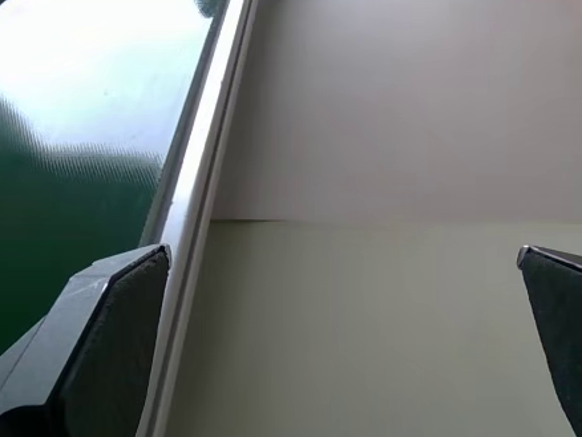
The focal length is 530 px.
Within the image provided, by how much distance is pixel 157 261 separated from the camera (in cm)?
9.7

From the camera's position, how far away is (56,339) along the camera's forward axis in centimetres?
6.7

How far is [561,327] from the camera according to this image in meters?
0.09

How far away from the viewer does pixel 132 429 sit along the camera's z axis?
0.08 meters

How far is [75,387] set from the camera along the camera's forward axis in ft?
0.20

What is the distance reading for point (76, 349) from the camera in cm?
6.5

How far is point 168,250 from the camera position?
108mm
